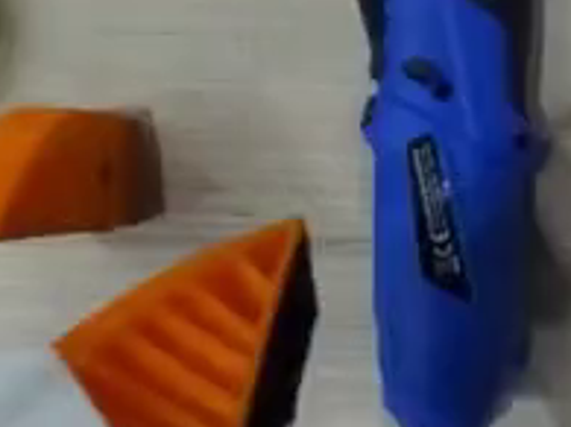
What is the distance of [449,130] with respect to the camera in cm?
32.3

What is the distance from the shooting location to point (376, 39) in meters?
0.340

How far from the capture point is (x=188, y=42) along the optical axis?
0.387 meters

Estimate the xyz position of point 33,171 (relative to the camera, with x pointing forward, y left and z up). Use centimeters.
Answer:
(32.7, 6.9, 1.2)

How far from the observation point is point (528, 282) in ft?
1.095

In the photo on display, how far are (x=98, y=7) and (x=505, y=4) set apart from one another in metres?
0.148

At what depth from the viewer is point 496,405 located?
0.330 meters

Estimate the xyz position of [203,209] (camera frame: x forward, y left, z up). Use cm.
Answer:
(38.7, 2.7, 0.2)

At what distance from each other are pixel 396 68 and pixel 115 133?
0.328 feet

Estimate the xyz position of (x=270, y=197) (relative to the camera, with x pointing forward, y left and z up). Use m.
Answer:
(0.381, 0.004, 0.006)

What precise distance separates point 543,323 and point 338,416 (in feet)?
0.256

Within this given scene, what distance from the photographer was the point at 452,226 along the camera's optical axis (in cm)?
32.2

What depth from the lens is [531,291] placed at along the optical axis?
0.358 m

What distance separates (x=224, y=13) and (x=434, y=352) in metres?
0.143

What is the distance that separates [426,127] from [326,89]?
6.0 cm

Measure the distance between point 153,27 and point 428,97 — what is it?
0.113 meters

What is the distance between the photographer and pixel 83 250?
1.310 ft

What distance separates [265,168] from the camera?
38.1 cm
